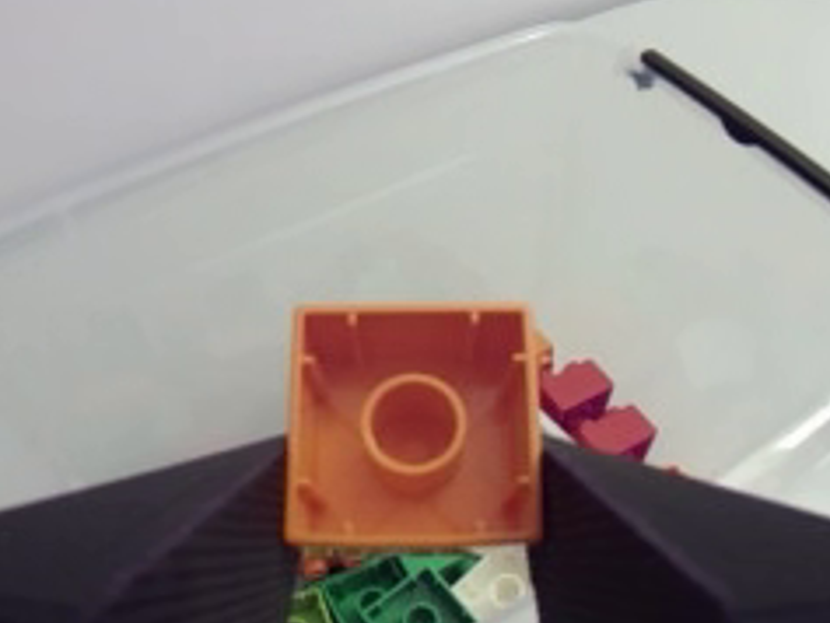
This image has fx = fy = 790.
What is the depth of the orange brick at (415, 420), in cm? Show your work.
Actual size ≈ 3.2 cm
Endpoints: (415, 306), (415, 551)
Apparent size = 551 - 306 = 245 px
Distance = focal length × actual size / apparent size = 790 × 3.2 / 245 = 10.3 cm
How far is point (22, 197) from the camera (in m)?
0.49
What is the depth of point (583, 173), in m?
0.33
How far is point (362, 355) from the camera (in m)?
0.10
